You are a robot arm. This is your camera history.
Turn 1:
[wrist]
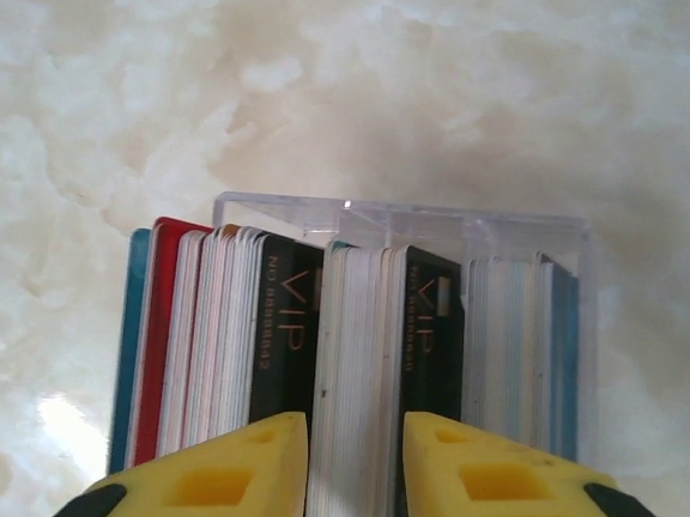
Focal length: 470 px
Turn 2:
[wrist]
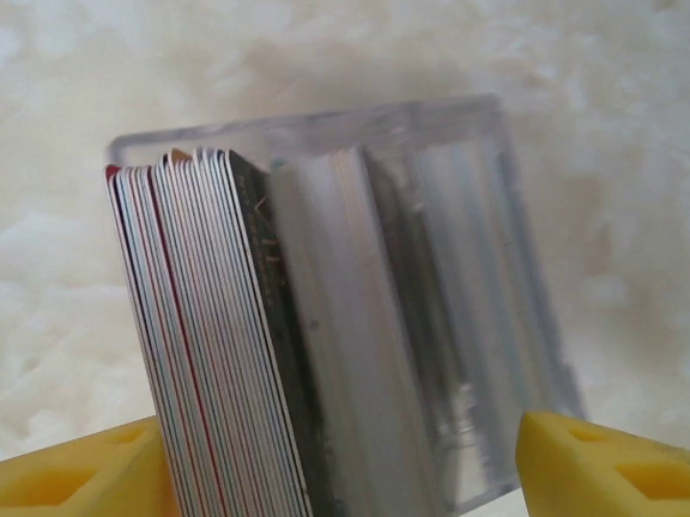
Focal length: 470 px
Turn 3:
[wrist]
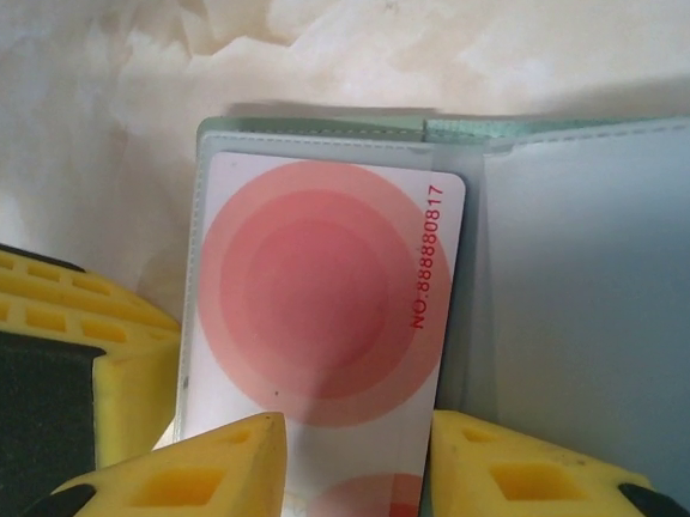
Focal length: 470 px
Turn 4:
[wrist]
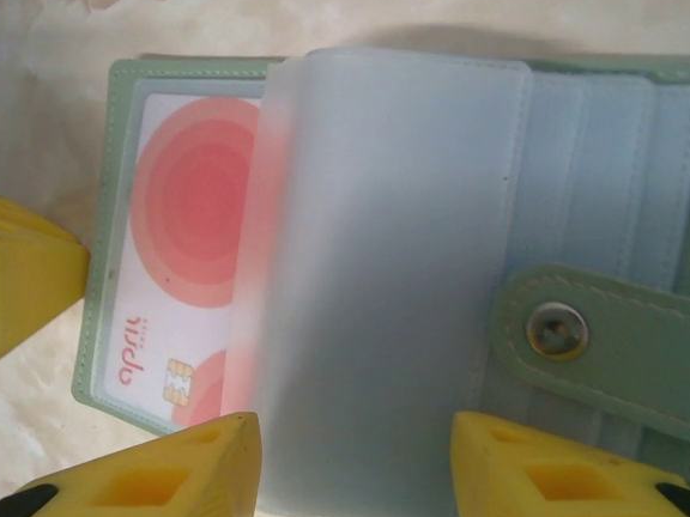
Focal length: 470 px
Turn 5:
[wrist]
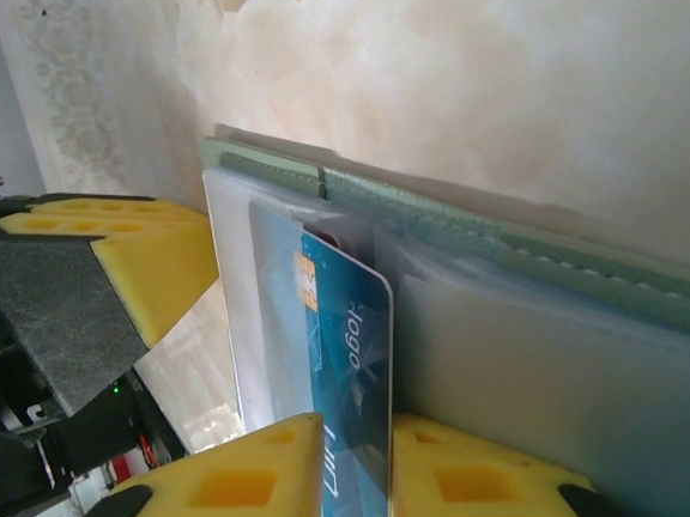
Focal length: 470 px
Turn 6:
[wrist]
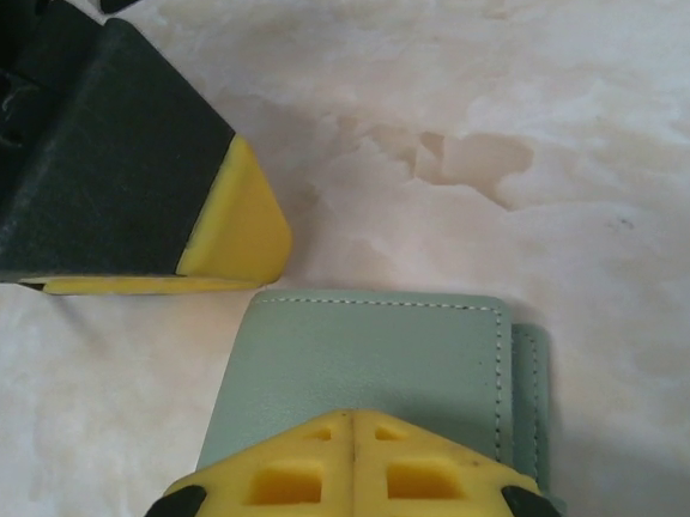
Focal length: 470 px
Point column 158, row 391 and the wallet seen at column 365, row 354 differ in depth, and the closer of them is the wallet seen at column 365, row 354.
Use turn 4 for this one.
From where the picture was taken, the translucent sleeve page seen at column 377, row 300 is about 9 cm away.
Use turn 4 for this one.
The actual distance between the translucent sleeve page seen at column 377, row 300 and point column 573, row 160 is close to 5 cm.
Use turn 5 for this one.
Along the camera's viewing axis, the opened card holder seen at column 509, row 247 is 7 cm out.
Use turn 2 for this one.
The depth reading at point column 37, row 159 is 16 cm.
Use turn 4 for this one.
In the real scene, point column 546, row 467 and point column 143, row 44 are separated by 15 cm, point to point.
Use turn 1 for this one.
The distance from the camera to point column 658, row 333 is 16 cm.
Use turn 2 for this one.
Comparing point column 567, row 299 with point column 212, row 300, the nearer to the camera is point column 212, row 300.
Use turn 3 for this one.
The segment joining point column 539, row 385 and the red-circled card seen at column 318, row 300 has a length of 5 cm.
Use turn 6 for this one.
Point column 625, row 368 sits 11 cm from the camera.
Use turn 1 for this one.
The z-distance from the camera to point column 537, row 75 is 18 cm.
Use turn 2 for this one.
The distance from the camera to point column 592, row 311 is 18 cm.
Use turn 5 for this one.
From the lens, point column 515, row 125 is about 6 cm away.
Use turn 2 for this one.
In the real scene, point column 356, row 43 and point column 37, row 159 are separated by 12 cm, point to point.
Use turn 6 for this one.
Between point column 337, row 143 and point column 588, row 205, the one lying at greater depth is point column 337, row 143.
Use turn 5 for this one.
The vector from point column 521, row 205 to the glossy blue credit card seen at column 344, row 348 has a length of 4 cm.
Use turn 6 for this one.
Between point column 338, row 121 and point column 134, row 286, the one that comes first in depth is point column 134, row 286.
